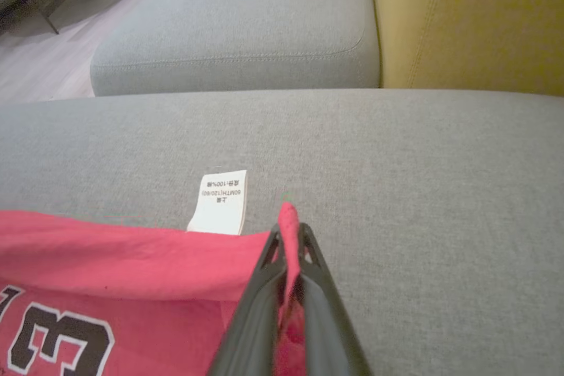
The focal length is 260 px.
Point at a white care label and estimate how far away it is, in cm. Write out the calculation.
Pixel: (220, 203)
Edges: (197, 198), (244, 202)
Apparent span = √((244 − 197)² + (202 − 198)²) = 47 px
True span ≈ 3.9 cm
Depth = focal length × true span / apparent span = 260 × 3.9 / 47 = 21.6 cm
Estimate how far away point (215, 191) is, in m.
0.21
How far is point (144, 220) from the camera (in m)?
0.20
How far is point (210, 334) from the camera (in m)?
0.14
